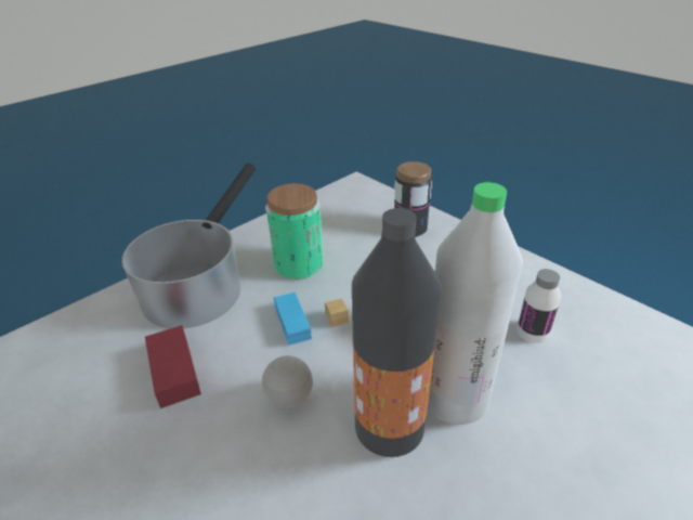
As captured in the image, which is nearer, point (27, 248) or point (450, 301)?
point (450, 301)

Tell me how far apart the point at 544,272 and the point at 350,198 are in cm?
49.7

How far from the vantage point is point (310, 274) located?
0.858m

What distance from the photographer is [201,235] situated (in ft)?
2.835

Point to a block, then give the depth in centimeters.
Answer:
[292,319], 75.0 centimeters

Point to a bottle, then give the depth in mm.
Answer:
(539, 307), 691 mm

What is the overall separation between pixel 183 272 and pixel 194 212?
1871 millimetres

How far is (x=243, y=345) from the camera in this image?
743mm

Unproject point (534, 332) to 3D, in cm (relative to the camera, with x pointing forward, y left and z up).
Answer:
(72.0, -27.3, -10.5)

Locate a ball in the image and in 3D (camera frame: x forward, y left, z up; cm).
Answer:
[287, 381], at (61.2, 7.3, -15.1)

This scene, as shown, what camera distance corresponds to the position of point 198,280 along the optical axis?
2.393 feet

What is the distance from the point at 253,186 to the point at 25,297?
1.265m

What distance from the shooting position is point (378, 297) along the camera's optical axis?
454 millimetres

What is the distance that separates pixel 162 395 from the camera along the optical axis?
2.110ft

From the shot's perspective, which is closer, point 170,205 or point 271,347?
point 271,347

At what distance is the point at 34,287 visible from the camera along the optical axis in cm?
218.6

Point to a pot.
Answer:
[186,260]

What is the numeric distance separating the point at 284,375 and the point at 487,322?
0.257 meters

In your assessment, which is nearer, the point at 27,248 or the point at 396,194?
the point at 396,194

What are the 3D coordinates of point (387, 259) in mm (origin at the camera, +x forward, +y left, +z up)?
(446, -37, 0)

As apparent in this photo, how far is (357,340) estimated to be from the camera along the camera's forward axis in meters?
0.504
